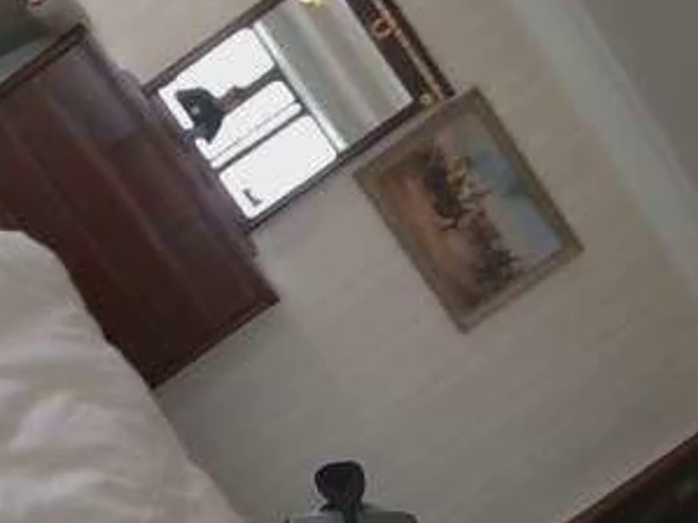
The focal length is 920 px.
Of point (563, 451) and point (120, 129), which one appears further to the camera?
point (563, 451)

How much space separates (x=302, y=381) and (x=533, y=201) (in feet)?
3.89

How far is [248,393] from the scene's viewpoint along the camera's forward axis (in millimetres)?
3721

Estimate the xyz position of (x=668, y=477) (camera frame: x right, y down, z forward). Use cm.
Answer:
(131.8, 89.6, 382.4)

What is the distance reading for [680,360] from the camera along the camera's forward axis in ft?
12.92

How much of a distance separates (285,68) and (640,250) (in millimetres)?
1629

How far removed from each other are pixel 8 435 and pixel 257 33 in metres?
2.78

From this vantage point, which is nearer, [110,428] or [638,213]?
[110,428]

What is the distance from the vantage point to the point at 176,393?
368.1 centimetres

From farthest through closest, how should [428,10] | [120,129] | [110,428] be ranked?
1. [428,10]
2. [120,129]
3. [110,428]

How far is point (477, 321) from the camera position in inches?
149.98

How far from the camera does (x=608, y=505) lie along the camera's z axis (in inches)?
150.64

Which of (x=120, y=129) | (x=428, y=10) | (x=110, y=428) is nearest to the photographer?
(x=110, y=428)

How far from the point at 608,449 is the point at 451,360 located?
31.01 inches

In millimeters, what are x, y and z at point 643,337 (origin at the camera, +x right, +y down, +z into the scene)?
(1227, 323, 3910)

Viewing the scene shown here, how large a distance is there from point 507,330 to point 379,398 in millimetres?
598

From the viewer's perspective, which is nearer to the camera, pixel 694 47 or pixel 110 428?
pixel 110 428

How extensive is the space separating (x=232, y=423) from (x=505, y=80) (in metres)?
1.76

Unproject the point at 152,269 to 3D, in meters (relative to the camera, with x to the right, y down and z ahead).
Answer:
(-0.678, 0.030, 3.160)

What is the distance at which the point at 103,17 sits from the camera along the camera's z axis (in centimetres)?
351.7

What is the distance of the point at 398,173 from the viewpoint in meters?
3.71

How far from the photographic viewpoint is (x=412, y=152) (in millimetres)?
3715

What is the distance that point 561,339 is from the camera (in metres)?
3.87
